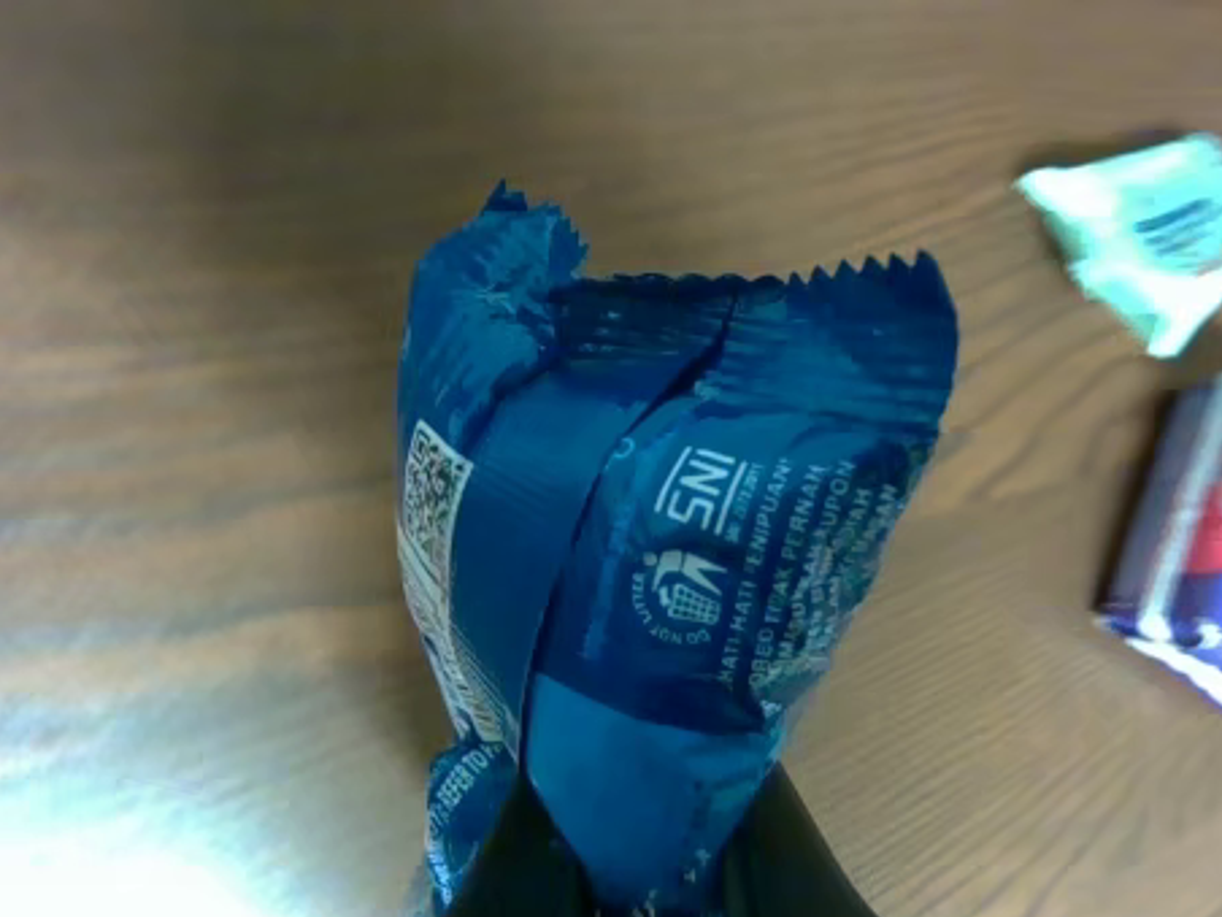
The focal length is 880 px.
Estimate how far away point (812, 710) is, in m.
0.300
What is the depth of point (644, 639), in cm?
6.9
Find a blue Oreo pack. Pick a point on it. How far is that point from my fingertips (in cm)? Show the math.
Where the fingertips would meet: at (625, 805), depth: about 9.5 cm
Blue Oreo pack: at (669, 436), depth: about 6.7 cm
Forward = object depth - fingertip depth = 6.7 - 9.5 = -2.8 cm
Right of the fingertips: about 0.3 cm
Down from the fingertips: about -3.8 cm
Total distance = sqrt(forward^2 + right^2 + down^2) = sqrt((-2.8)^2 + 0.3^2 + (-3.8)^2) = 4.7 cm
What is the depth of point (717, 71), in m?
0.277
